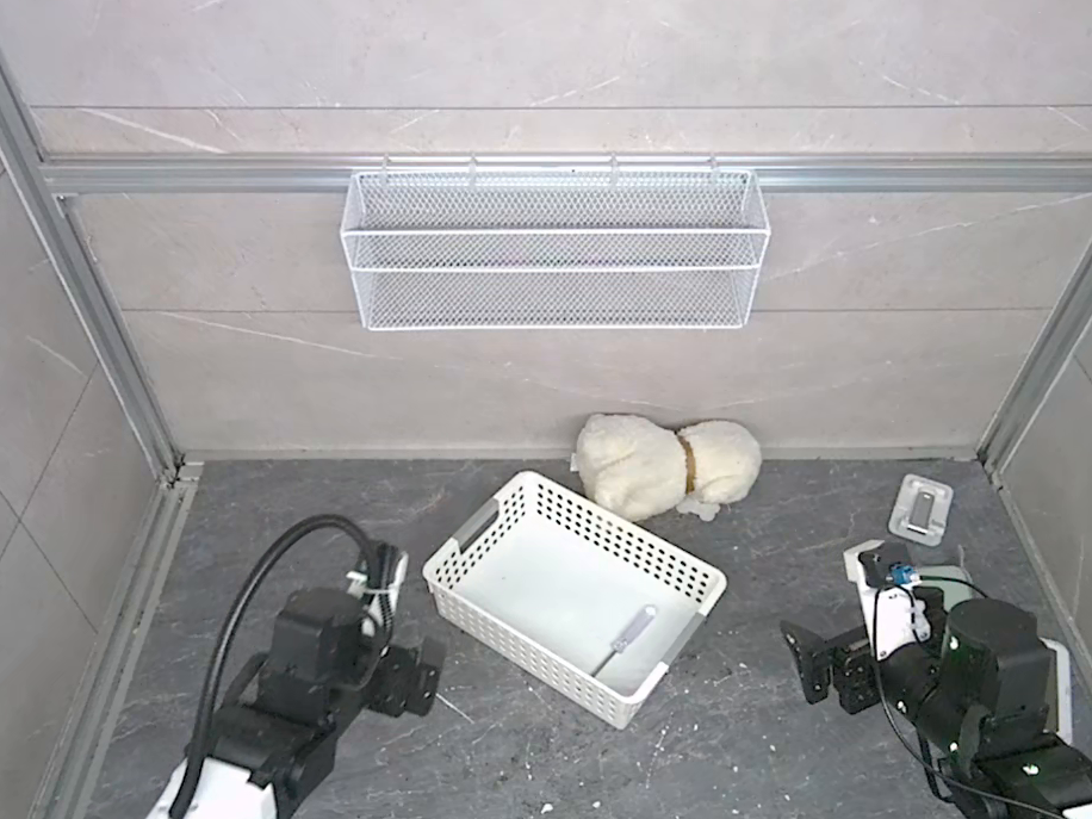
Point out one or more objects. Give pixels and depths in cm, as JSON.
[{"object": "cream plush toy", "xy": [638, 467], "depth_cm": 108.8}, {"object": "small clear plastic case", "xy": [923, 502], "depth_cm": 116.2}]
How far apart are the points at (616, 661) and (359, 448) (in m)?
0.510
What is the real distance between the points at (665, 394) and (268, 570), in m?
0.735
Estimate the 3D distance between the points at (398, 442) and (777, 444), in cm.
55.4
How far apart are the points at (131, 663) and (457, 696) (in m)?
0.396
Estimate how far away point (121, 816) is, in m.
0.907
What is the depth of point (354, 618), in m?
0.636
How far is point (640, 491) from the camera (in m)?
1.104
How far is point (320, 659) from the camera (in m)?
0.623
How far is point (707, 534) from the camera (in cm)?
114.9
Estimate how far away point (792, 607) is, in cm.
107.2
